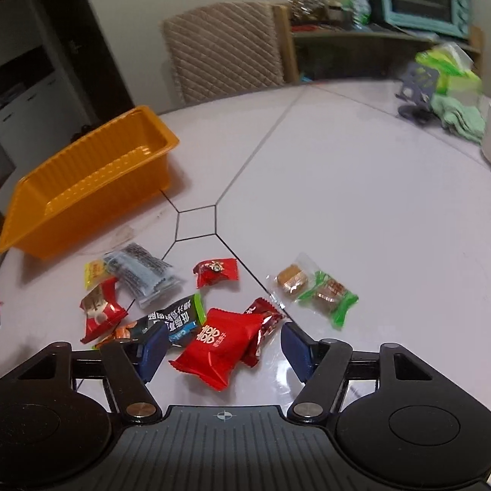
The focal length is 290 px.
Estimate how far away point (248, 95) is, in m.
0.518
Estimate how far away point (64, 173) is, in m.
0.436
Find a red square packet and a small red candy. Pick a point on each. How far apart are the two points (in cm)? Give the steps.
Red square packet: pixel (221, 344), depth ≈ 18.6 cm
Small red candy: pixel (216, 272), depth ≈ 24.5 cm
Offset across the image ≈ 4.7 cm
Depth offset = 24.5 - 18.6 = 5.9 cm
Distance = sqrt(offset across the image^2 + depth offset^2) = sqrt(4.7^2 + 5.9^2) = 7.5 cm
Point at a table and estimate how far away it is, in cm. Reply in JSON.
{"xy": [358, 194], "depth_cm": 28.6}
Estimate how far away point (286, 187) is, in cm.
31.6
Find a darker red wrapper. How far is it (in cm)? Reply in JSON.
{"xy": [265, 328], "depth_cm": 20.8}
